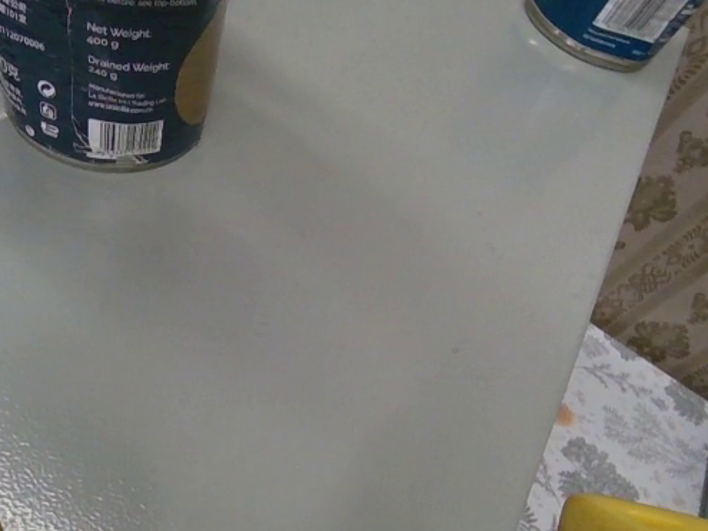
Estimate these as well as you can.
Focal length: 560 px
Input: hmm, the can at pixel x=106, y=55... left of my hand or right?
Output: Left, I think.
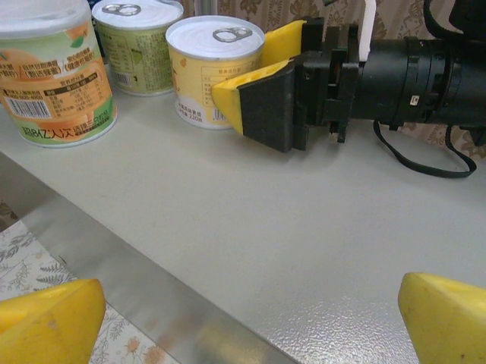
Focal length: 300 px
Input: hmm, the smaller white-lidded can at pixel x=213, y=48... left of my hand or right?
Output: Left, I think.
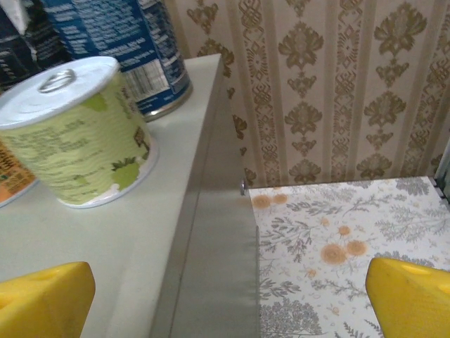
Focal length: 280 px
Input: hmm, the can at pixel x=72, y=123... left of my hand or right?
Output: Left, I think.
